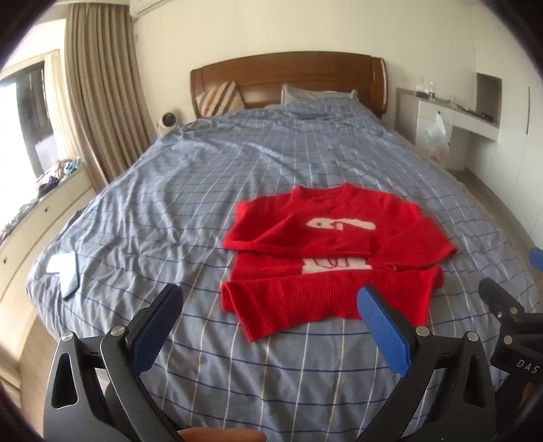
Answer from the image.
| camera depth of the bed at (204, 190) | 23.4 inches. |
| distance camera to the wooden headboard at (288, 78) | 58.5 inches. |
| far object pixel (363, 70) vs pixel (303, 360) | Pixel (363, 70). |
